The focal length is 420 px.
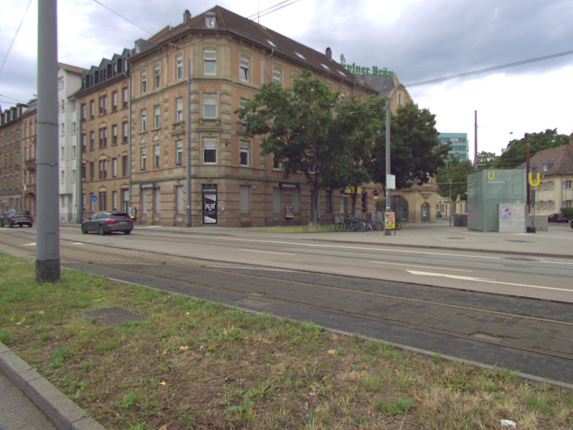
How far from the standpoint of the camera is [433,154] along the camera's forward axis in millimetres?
42439

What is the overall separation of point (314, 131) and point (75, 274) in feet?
74.3

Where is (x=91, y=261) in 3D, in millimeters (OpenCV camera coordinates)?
(-5818, 1344, 12856)

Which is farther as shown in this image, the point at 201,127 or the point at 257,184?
the point at 257,184

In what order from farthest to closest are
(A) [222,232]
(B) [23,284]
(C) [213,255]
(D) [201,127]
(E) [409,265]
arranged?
(D) [201,127] → (A) [222,232] → (C) [213,255] → (E) [409,265] → (B) [23,284]

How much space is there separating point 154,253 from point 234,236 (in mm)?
11410

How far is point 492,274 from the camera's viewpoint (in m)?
9.83

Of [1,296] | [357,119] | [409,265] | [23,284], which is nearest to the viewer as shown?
[1,296]

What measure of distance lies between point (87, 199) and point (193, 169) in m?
20.3

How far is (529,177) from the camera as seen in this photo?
3152 cm

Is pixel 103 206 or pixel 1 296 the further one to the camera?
pixel 103 206

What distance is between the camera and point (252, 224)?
3584 centimetres

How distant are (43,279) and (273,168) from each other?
32876mm

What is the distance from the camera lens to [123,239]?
2348 centimetres

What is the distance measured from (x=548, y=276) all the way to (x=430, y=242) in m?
9.62

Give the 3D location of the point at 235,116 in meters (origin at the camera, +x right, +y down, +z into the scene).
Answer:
(-4.16, -7.88, 34.56)

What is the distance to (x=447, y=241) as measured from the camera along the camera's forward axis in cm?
1933

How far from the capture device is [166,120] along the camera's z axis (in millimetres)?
36157

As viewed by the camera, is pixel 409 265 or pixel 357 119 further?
pixel 357 119

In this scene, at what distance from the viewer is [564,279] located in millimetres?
9056

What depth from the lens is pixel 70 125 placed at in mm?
50332

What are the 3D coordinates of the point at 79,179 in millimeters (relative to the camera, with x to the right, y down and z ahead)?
(-22618, -3827, 46862)

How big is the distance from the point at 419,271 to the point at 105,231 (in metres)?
21.5
